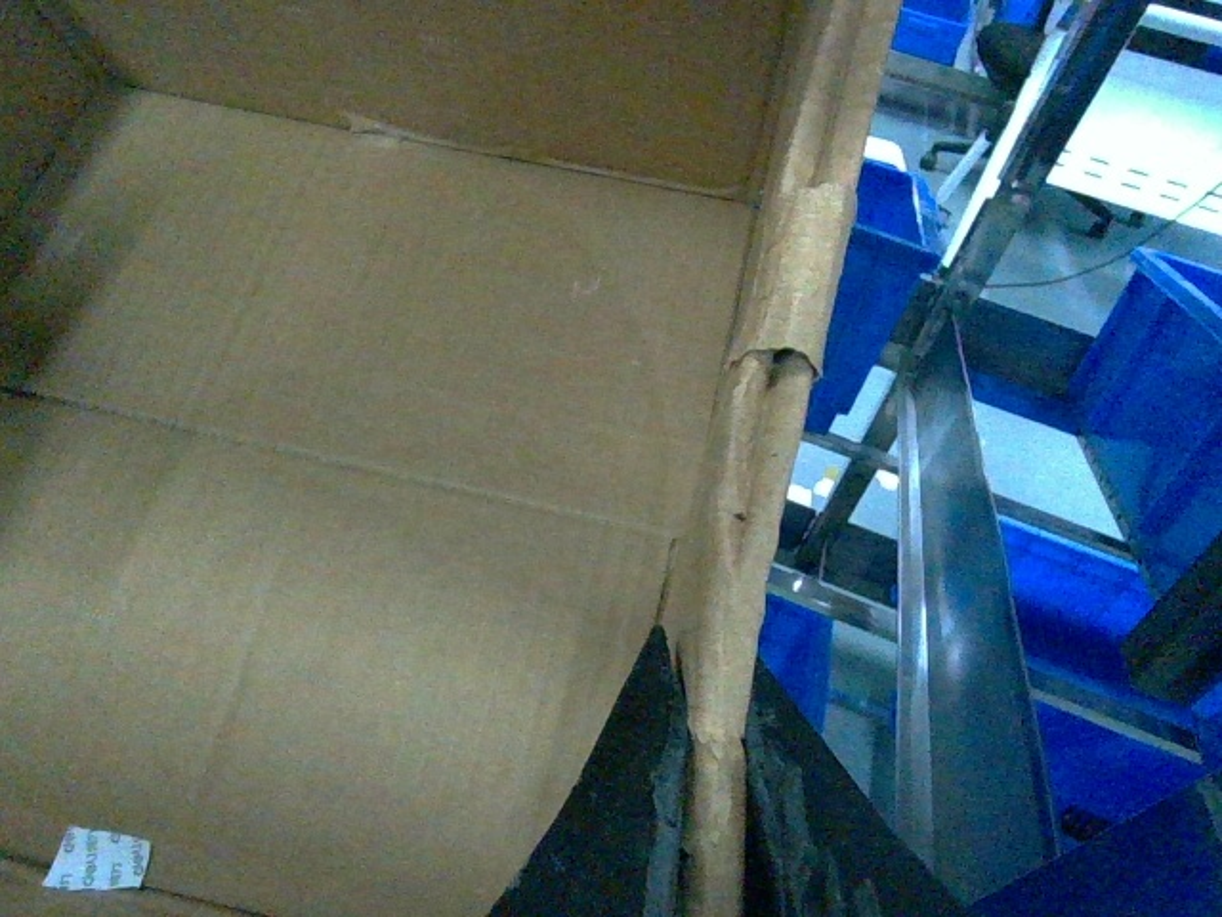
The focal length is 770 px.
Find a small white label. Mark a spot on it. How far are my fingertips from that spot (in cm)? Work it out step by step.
Where the fingertips would meet: at (690, 648), depth ≈ 10.1 cm
Small white label: at (94, 853), depth ≈ 23.6 cm
Ahead = object depth - fingertip depth = 23.6 - 10.1 = 13.5 cm
Right of the fingertips ≈ -17.1 cm
Down from the fingertips ≈ 9.4 cm
Straight-line distance = sqrt(ahead^2 + right^2 + down^2) = sqrt(13.5^2 + (-17.1)^2 + 9.4^2) = 23.7 cm
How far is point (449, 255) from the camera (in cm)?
31.0
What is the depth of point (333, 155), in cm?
32.6
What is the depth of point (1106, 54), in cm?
70.0
